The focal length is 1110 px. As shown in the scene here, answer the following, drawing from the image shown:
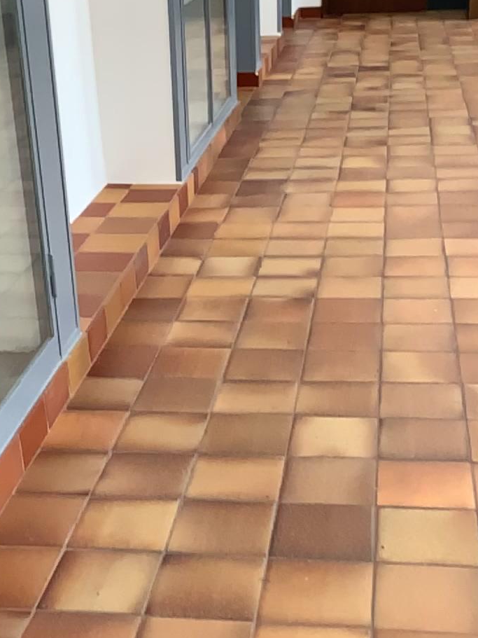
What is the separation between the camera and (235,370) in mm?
3604

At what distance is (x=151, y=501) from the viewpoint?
284cm

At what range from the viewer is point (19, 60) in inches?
128

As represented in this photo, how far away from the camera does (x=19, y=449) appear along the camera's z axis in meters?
3.07

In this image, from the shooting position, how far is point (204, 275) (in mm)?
4430

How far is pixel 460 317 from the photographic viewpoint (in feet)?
13.0

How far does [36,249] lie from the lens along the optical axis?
11.3 feet

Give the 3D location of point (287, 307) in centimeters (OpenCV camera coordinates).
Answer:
(18, -4, 411)

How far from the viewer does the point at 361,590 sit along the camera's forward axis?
245 cm

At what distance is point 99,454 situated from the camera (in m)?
3.08
